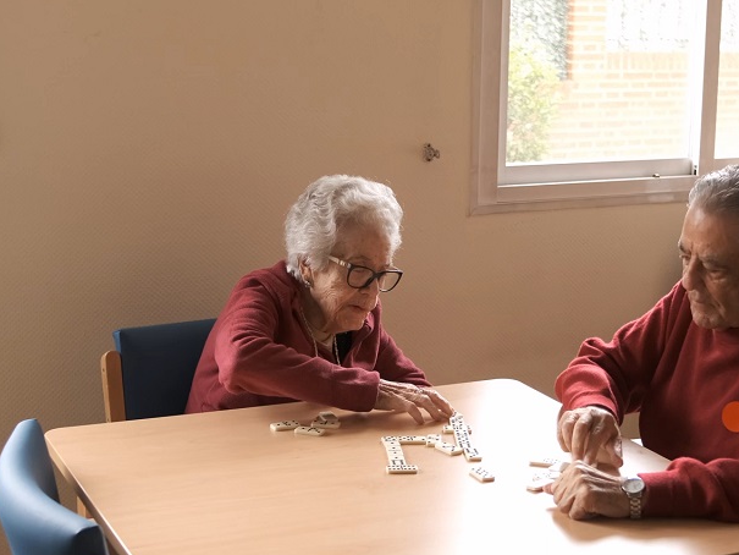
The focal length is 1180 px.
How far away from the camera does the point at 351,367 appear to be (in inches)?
109

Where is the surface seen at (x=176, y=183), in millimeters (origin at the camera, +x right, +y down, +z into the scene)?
(-524, -254, 3243)

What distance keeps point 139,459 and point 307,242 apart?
72 cm

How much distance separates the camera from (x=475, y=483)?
2.09 meters

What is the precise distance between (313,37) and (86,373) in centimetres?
112

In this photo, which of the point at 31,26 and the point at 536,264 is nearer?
the point at 31,26

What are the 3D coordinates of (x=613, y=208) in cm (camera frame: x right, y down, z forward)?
(82, -23, 392)

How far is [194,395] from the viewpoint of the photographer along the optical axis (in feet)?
9.15

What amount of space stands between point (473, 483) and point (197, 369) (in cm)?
96

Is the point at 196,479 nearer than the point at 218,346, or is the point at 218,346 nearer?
the point at 196,479

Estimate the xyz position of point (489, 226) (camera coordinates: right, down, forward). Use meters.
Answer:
(0.38, -0.16, 3.69)

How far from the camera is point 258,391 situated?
2528mm

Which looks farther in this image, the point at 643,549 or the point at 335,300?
the point at 335,300

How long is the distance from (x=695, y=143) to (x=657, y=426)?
1.86 metres

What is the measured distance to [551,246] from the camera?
3.81m

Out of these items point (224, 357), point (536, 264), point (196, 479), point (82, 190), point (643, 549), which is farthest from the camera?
point (536, 264)

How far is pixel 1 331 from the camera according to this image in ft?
10.2

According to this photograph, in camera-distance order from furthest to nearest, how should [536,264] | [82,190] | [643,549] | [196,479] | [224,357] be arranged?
[536,264] > [82,190] > [224,357] > [196,479] > [643,549]

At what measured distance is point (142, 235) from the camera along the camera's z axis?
3.23 meters

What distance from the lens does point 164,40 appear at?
3.16 metres

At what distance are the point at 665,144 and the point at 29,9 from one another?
7.05 feet

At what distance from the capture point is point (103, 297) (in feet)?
10.5

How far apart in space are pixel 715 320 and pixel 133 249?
5.40ft
